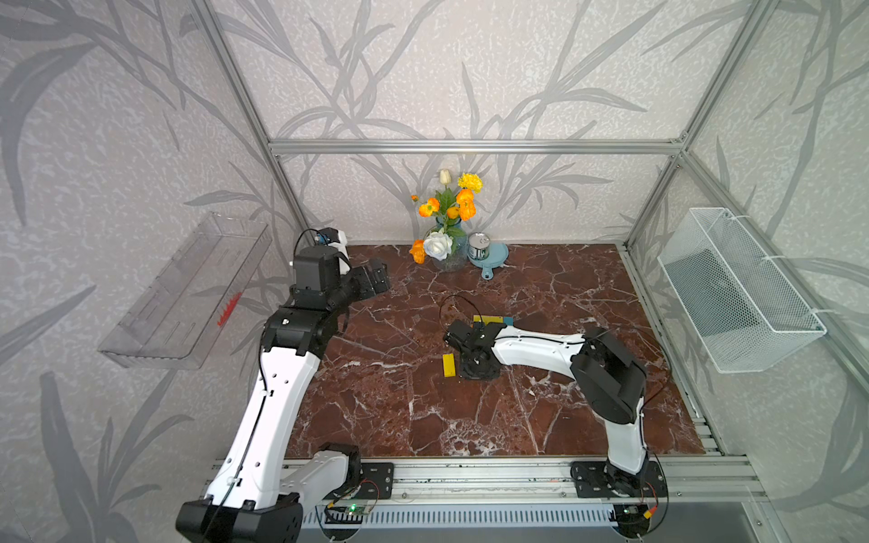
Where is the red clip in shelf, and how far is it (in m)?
(230, 307), 0.668 m
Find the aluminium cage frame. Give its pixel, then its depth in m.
(281, 147), 0.951 m
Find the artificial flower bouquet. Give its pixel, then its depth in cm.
(456, 202), 78.6 cm
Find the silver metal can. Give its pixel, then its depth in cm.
(479, 241), 116.3 cm
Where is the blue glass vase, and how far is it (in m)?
(447, 226), 1.016 m
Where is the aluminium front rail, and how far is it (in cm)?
(725, 480), 76.4 cm
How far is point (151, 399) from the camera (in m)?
0.62
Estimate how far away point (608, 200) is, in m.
1.14
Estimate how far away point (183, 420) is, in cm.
69.9
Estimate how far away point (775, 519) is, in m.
0.71
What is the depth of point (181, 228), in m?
0.69
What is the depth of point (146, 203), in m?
0.62
